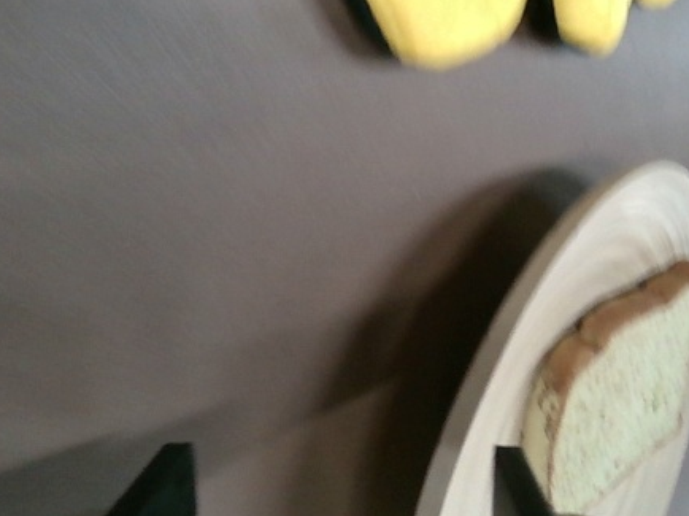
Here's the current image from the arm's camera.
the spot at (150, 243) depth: 14.7 cm
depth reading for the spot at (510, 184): 25.2 cm
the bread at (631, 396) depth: 29.4 cm
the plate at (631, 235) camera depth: 26.4 cm
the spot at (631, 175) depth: 22.9 cm
